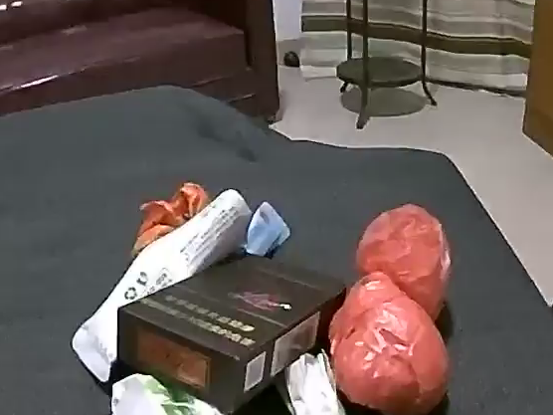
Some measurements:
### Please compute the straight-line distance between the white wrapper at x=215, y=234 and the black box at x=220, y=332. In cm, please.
6.4

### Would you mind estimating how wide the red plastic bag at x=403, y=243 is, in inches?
1.4

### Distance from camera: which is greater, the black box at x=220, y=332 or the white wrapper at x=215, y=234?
white wrapper

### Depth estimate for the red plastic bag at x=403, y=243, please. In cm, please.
21.6

